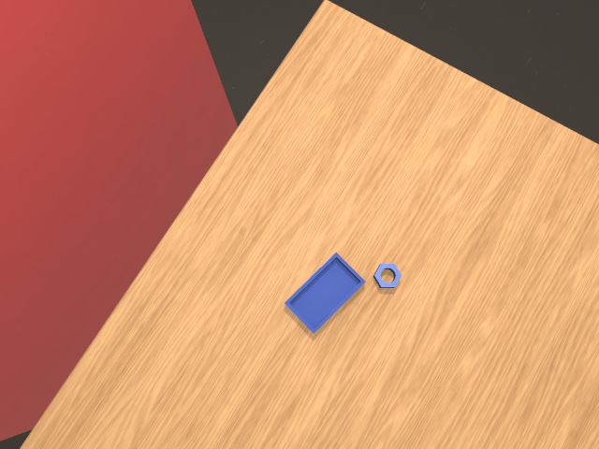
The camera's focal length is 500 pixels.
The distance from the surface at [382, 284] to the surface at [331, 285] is 0.06 m.
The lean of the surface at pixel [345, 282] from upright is 90 deg.
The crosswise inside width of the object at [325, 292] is 0.04 m.
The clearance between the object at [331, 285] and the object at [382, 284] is 0.01 m.
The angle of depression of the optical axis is 78 deg.
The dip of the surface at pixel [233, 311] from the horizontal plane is 0 deg.
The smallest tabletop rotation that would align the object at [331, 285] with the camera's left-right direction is 44 deg.
